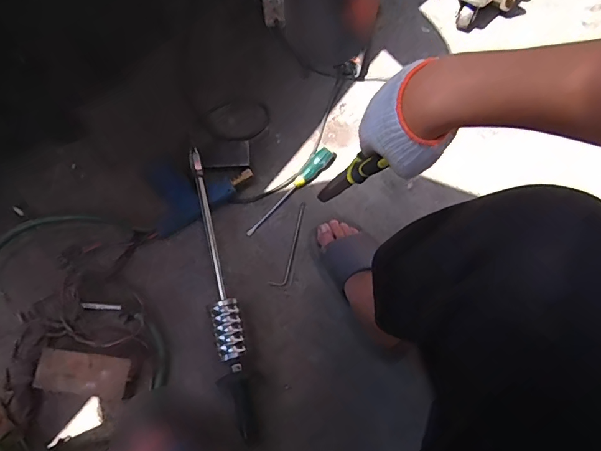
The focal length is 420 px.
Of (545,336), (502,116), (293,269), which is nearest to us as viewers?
(502,116)

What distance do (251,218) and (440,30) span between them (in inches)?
26.25

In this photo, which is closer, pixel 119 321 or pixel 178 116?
pixel 119 321

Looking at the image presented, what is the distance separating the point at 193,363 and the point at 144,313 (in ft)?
0.416

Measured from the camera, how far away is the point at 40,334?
71.9 cm

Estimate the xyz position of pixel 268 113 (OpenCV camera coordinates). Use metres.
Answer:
(-0.068, -0.239, 0.892)

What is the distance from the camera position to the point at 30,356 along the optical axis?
706 mm

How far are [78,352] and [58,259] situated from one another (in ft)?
0.596

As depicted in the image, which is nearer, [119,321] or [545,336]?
[545,336]

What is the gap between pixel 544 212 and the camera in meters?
0.359

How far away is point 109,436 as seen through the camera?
70.1 centimetres

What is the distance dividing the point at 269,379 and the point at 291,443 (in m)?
0.108

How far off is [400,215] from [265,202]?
0.888 feet

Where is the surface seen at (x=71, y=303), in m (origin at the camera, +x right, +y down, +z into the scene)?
(-0.396, 0.134, 0.727)

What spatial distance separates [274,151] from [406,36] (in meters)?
0.409

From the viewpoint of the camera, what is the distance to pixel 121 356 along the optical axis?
0.725 meters

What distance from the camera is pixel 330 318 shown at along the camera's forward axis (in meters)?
0.753

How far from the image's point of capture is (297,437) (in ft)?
2.308

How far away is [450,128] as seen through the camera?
0.325 metres

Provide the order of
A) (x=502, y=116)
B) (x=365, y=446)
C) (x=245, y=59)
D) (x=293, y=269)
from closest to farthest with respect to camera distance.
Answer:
(x=502, y=116) < (x=365, y=446) < (x=293, y=269) < (x=245, y=59)

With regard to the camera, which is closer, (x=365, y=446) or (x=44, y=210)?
(x=365, y=446)

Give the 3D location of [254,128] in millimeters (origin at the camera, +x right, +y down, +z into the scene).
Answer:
(-95, -203, 874)

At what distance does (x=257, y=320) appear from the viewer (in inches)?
29.96
